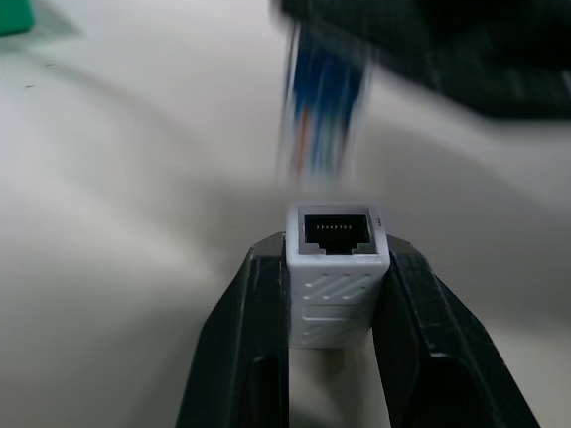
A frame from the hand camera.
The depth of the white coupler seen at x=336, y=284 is 7.9 centimeters.
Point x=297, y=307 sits 8.3 centimeters from the camera.
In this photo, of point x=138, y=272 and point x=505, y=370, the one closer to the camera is point x=505, y=370.
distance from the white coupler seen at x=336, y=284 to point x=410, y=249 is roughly 1.8 centimeters
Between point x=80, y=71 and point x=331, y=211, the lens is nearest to point x=331, y=211.
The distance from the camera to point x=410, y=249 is 8.1 centimeters.
